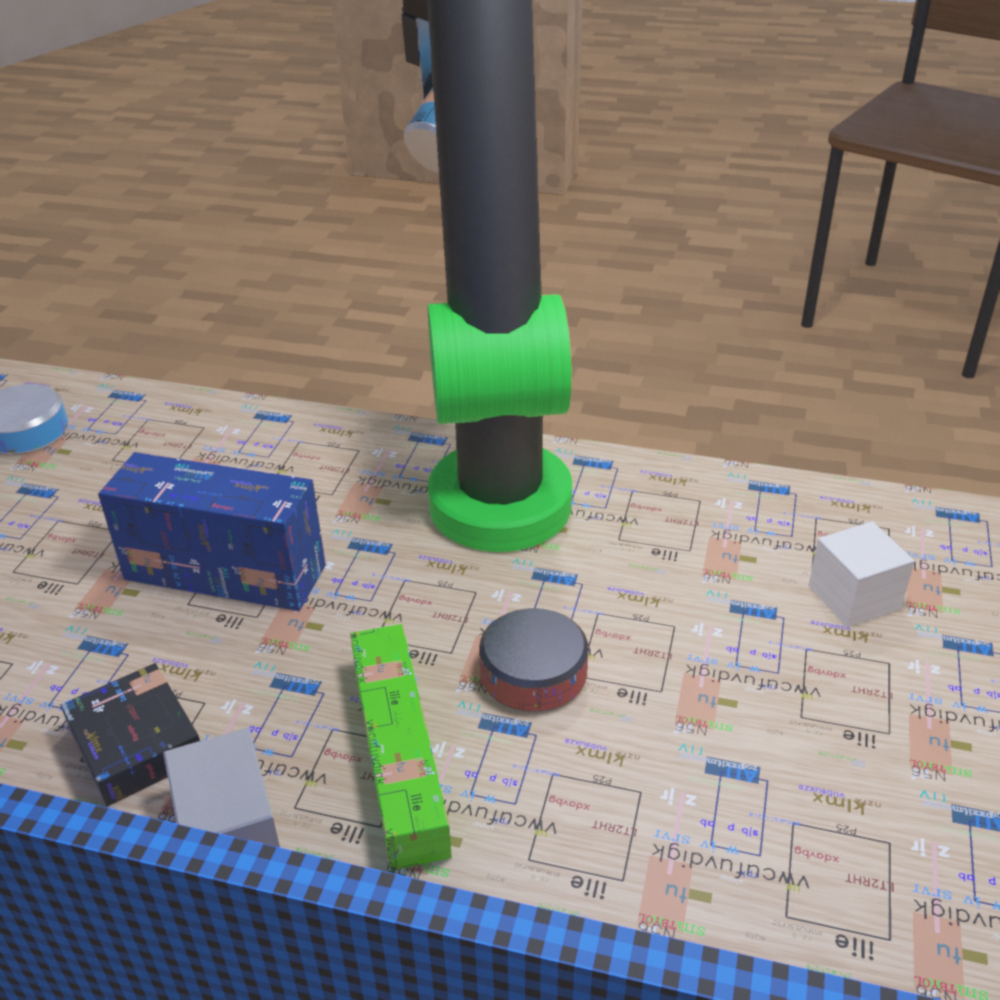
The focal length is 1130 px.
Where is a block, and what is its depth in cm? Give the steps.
Location: (221, 788)
Edge pixels: (174, 810), (264, 786)
Size in the image = sqrt((264 - 174)^2 + (810 - 786)^2) = 93 px
Real size ≈ 6.0 cm
Distance = focal length * real size / size in the image = 1130 * 6.0 / 93 = 72.9 cm
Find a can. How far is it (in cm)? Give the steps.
Location: (533, 659)
Edge pixels: (479, 660), (587, 660)
Size in the image = 587 - 479 = 108 px
Real size ≈ 8.2 cm
Distance = focal length * real size / size in the image = 1130 * 8.2 / 108 = 85.8 cm
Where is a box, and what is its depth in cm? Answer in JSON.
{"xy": [128, 731], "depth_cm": 81.8}
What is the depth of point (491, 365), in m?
0.906
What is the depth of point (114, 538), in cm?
95.6
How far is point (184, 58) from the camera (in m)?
4.292
